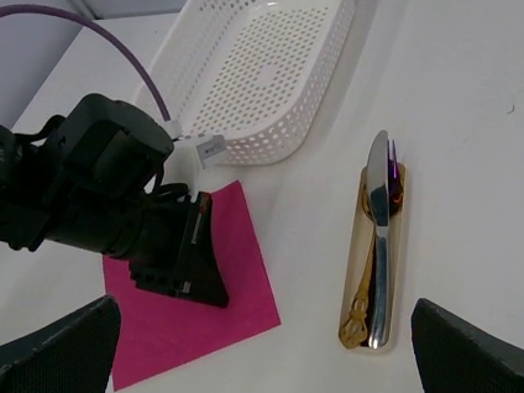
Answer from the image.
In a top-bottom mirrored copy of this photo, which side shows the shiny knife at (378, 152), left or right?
right
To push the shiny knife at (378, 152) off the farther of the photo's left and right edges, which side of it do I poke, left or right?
right
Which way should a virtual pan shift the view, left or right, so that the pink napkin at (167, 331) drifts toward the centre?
left
